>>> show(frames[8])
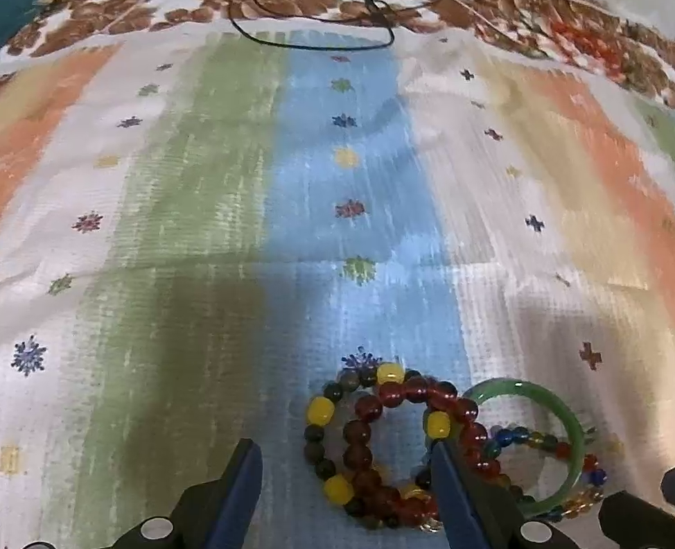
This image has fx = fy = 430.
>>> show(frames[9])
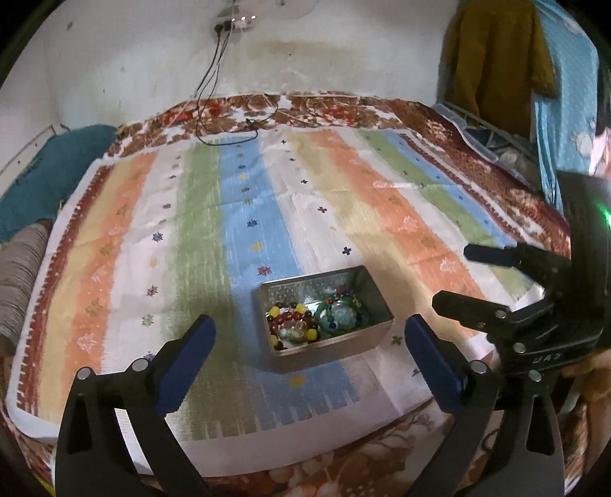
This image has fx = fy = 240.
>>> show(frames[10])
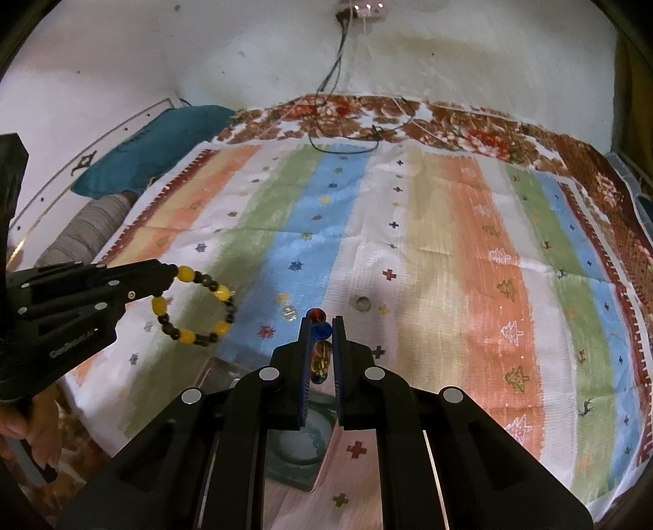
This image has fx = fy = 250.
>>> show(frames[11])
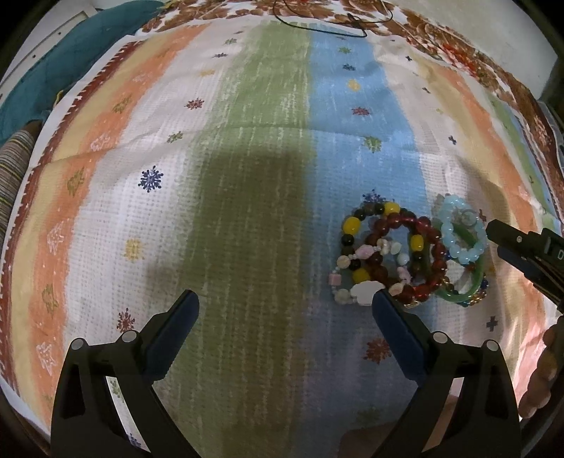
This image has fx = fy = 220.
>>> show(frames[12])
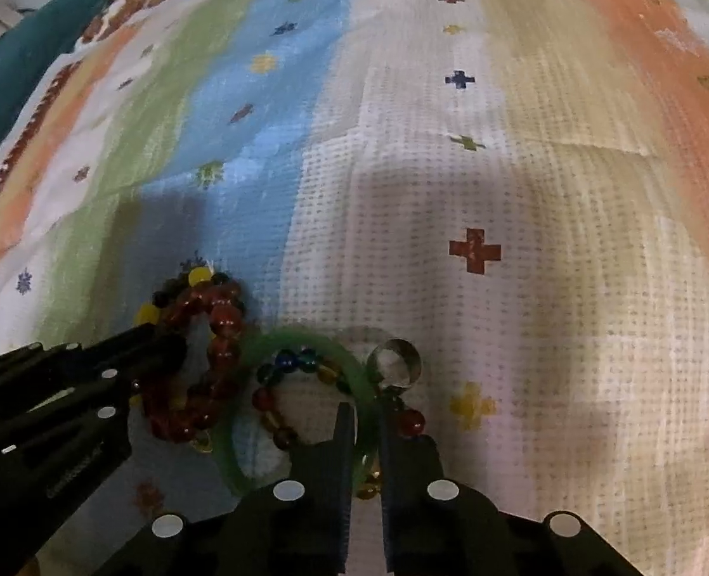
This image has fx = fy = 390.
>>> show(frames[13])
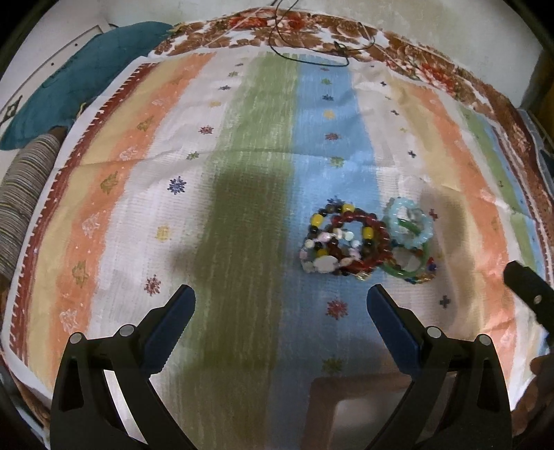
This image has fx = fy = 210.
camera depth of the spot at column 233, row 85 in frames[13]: 12.8 inches
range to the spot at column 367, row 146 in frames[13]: 10.8 inches
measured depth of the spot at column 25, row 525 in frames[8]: 5.4 inches
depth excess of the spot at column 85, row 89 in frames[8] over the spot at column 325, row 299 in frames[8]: 5.7 inches
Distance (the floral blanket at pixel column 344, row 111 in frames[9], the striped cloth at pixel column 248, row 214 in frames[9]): 29.3 inches
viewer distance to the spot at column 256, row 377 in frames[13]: 6.1 inches
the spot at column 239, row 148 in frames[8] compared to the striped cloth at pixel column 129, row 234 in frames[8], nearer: The striped cloth at pixel column 129, row 234 in frames[8]
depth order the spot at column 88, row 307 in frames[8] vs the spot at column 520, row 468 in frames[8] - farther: The spot at column 88, row 307 in frames[8]
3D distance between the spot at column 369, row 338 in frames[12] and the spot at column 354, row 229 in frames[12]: 1.9 inches
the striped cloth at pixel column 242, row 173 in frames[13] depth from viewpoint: 9.6 inches
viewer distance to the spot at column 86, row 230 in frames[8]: 10.1 inches
